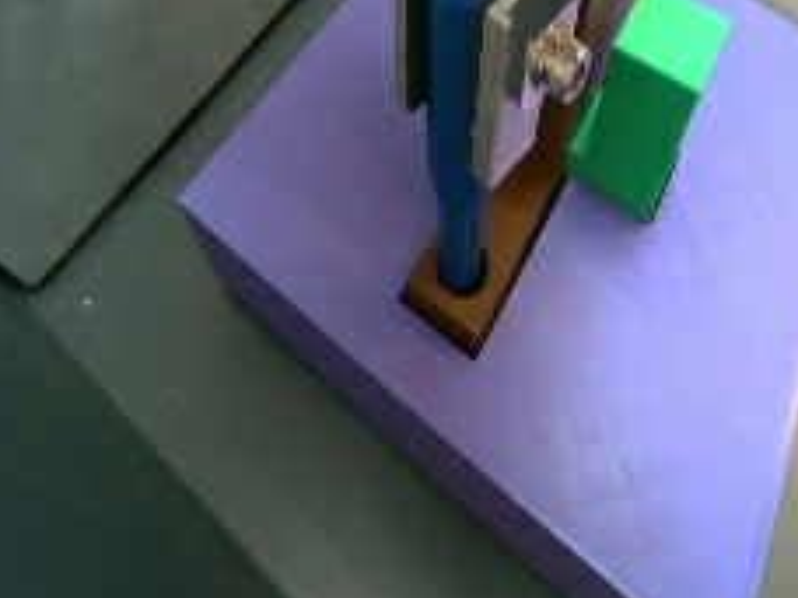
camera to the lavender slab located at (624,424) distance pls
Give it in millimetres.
The lavender slab located at (624,424) lies at roughly 181 millimetres from the camera.
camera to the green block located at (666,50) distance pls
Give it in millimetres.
The green block located at (666,50) lies at roughly 177 millimetres from the camera.
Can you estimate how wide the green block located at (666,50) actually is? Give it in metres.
The physical width of the green block located at (666,50) comes out to 0.027 metres.
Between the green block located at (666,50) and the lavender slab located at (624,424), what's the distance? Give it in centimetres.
The segment joining the green block located at (666,50) and the lavender slab located at (624,424) has a length of 9.3 centimetres.
